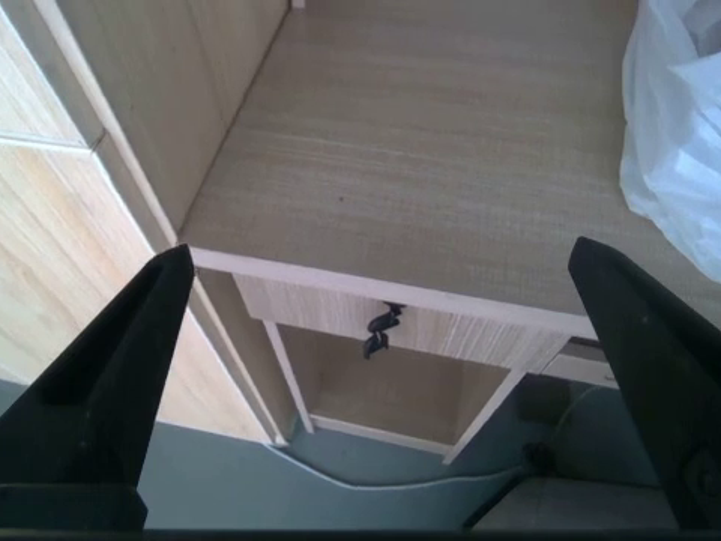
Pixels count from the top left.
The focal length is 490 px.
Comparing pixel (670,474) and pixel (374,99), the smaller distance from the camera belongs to pixel (670,474).
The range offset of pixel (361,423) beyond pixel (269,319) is 14.6 in.
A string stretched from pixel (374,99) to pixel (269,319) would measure 8.9 in.
